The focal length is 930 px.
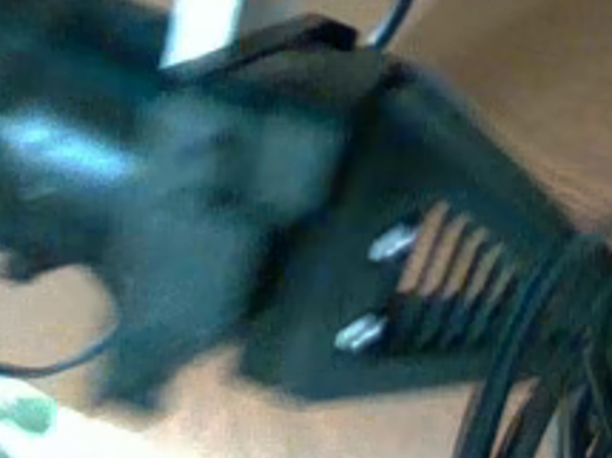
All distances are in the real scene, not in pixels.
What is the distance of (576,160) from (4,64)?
37.7 centimetres

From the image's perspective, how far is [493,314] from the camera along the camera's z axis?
194mm

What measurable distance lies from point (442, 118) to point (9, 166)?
83 mm

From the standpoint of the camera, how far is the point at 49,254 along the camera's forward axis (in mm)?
194

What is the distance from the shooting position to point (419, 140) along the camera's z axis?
0.174 meters

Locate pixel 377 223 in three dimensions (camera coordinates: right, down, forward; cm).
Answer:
(1.4, -0.1, 17.9)

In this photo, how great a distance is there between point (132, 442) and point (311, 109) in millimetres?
666

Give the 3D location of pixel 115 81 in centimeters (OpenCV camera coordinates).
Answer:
(-3.4, -2.7, 18.3)

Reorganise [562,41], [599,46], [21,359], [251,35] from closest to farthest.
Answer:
[251,35], [599,46], [562,41], [21,359]

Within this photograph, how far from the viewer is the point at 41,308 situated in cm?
87.8

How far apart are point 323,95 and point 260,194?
0.069 ft

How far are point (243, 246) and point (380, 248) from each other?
32mm

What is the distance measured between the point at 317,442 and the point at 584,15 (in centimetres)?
33.0

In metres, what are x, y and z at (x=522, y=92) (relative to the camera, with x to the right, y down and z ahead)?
(0.145, -0.091, 0.609)

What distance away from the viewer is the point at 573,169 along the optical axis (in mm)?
496

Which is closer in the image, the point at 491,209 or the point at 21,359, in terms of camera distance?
the point at 491,209

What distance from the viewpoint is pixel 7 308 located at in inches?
34.31

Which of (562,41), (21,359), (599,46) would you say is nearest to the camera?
(599,46)

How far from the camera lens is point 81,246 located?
18.9 cm

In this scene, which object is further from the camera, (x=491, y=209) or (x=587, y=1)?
(x=587, y=1)

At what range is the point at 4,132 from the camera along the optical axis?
0.603 feet

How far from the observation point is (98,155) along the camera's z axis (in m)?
0.181
